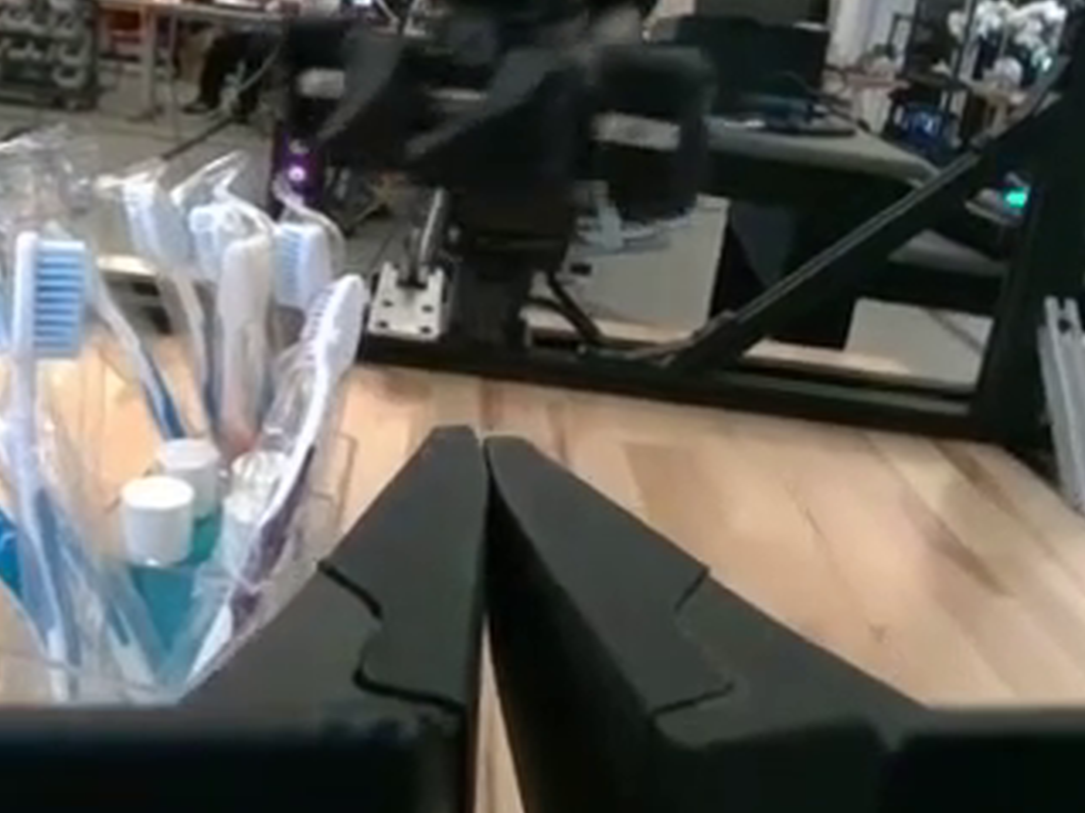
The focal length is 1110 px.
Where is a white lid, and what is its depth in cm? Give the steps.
Location: (154, 498)
Opposite edges: (156, 477), (156, 566)
Size in the image = 566 - 477 = 89 px
Physical size ≈ 2.8 cm
Depth = focal length * physical size / size in the image = 1110 * 2.8 / 89 = 34.9 cm
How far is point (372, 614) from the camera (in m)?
0.069
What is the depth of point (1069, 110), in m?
0.701
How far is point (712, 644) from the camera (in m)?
0.065
